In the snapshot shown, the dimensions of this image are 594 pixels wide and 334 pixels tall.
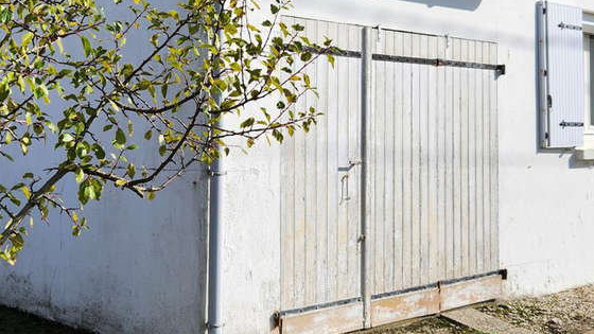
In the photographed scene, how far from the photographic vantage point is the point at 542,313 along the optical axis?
6355 mm

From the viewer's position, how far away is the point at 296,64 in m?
4.87

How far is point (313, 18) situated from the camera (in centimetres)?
505

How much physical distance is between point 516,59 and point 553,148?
950mm

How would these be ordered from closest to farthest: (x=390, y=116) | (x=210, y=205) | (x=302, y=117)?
(x=302, y=117), (x=210, y=205), (x=390, y=116)

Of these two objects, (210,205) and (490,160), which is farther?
(490,160)

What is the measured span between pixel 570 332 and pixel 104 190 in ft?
12.2

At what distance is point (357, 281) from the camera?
5357 mm

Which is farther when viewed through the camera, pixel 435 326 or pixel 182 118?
pixel 435 326

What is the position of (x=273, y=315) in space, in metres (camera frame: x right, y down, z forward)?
(-0.16, 0.96, 4.92)

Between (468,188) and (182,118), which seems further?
(468,188)

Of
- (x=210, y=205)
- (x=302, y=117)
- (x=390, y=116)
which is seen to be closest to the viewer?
(x=302, y=117)

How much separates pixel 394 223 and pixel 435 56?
1.39 m

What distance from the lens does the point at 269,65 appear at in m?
2.99

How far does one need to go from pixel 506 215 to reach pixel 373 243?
1.68 metres

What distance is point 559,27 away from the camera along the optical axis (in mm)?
7021

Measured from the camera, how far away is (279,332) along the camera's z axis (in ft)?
16.3

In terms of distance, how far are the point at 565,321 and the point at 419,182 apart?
5.63 ft

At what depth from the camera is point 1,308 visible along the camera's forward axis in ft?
21.1

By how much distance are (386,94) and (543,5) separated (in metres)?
2.37

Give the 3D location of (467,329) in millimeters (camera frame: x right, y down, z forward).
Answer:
(1290, 1221, 5757)

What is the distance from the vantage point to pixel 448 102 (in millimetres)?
5985

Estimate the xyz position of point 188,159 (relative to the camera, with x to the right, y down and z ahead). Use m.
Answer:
(-0.69, -0.05, 4.65)
